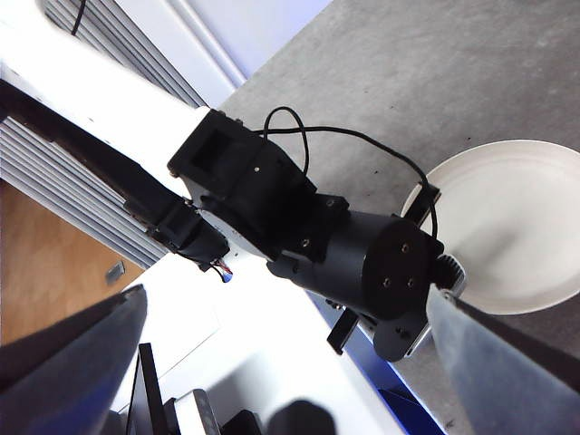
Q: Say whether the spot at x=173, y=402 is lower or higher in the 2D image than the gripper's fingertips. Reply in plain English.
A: In the 2D image, the spot at x=173, y=402 appears lower than the gripper's fingertips.
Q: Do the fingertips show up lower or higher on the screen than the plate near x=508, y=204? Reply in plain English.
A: The fingertips are lower in the photo.
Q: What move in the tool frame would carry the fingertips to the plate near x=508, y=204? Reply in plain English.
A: Move the gripper 22.5 centimeters right, 7.3 centimeters down and 29.4 centimeters forward.
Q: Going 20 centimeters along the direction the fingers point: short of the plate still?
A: yes
